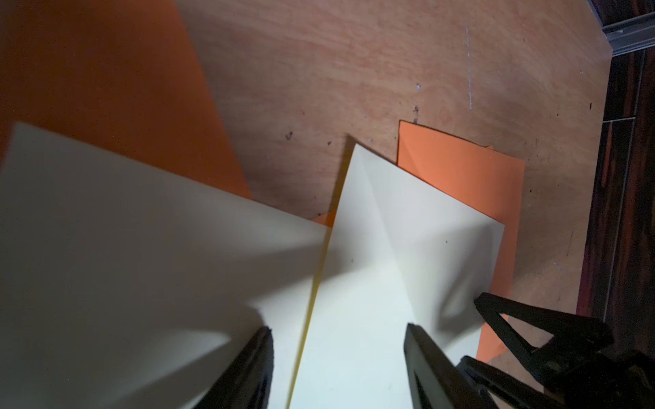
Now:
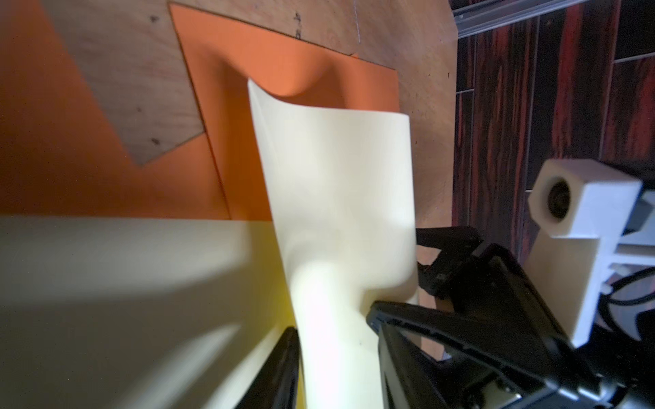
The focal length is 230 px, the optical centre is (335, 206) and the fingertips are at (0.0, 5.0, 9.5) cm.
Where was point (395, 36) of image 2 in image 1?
[513, 89]
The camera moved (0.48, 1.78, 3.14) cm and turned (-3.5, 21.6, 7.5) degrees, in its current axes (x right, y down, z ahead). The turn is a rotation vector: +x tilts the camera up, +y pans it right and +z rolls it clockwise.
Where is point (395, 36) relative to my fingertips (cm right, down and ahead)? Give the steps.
In image 1: (513, 89)
Lens distortion: small, but non-square pixels can throw off triangulation
Estimated depth ≈ 20.7 cm
Right of the camera ≈ 5.4 cm
Down from the camera ≈ -14.4 cm
Offset = (right, down, depth) - fingertips = (5.4, -14.4, 20.7) - (0.0, 5.0, 9.5) = (5.4, -19.4, 11.2) cm
Would closing now pinch that exact spot? no
